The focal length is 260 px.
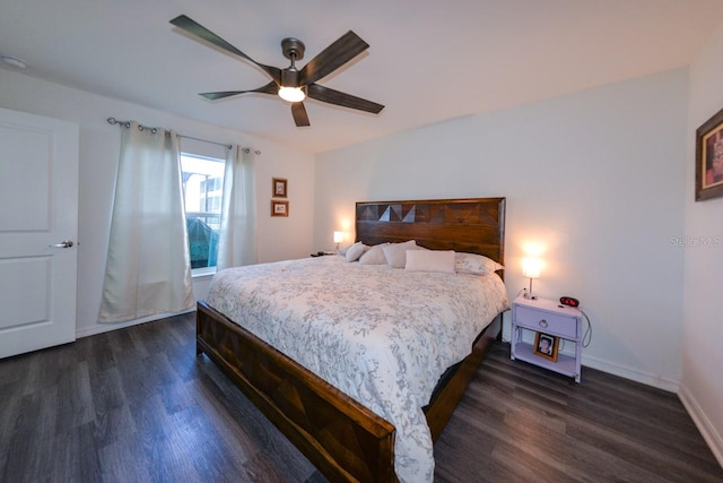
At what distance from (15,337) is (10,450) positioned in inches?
60.1

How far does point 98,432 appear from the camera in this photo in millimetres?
1582

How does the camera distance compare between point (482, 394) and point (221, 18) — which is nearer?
point (221, 18)

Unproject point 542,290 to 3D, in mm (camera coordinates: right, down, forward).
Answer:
(1828, 490, 2646)

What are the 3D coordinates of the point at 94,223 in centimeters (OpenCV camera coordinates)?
(-291, -20, 286)

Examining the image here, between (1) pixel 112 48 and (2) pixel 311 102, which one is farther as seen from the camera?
(2) pixel 311 102

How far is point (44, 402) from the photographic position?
1812mm

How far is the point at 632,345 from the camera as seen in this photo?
7.34 feet

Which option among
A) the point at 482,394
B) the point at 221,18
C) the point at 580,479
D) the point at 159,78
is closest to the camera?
the point at 580,479

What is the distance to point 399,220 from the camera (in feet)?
11.9

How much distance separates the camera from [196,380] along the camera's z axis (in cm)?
209

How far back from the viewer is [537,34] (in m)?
1.73

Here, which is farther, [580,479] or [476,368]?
[476,368]

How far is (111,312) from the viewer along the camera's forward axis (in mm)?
2936

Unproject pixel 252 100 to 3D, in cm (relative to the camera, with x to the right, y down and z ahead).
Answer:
(-118, -152, 283)

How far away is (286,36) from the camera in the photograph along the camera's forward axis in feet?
5.97

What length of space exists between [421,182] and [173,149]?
3.15 meters

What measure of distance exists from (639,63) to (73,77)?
4.85 meters

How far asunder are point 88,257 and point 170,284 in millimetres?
809

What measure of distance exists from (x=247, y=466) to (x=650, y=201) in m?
3.41

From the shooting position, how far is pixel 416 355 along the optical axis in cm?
125

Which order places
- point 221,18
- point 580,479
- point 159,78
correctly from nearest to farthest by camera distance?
point 580,479, point 221,18, point 159,78

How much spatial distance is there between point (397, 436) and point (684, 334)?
2.52 m
